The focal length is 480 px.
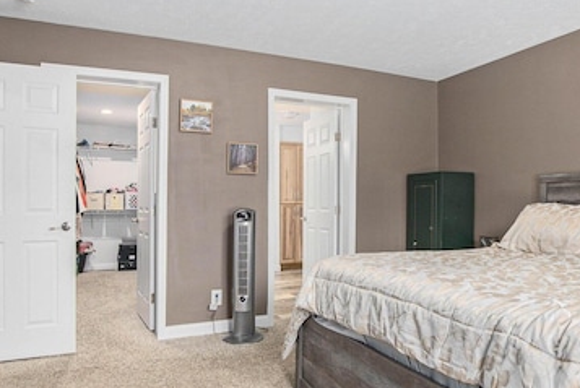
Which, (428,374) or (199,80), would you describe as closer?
(428,374)

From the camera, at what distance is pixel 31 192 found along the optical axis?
351 centimetres

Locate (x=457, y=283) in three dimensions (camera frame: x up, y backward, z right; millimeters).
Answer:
(-333, -1693, 625)

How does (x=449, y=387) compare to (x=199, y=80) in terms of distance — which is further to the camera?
(x=199, y=80)

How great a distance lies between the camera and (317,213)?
5.36 metres

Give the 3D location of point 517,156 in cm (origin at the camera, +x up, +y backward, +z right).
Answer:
(32, -393, 197)

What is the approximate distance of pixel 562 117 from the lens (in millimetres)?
3523

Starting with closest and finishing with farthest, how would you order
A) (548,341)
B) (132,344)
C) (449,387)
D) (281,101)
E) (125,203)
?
(548,341), (449,387), (132,344), (281,101), (125,203)

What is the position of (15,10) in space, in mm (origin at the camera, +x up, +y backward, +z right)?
(1249, -3537, -1858)

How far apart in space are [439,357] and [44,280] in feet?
9.79

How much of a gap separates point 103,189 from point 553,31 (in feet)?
23.1

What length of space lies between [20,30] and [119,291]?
3.36m

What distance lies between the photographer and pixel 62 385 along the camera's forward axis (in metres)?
2.92

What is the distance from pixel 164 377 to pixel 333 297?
137 centimetres

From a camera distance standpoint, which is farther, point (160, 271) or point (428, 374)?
point (160, 271)

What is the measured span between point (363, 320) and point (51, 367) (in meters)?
2.34

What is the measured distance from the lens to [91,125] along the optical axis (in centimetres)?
835

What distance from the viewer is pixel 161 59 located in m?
3.99

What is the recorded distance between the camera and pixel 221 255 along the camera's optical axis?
4.11 meters

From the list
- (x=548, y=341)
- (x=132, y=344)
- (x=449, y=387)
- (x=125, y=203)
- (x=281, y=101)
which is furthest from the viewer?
(x=125, y=203)

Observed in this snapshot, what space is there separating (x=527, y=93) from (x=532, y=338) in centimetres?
322

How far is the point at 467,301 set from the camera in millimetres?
1493

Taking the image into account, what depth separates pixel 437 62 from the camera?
4.33m
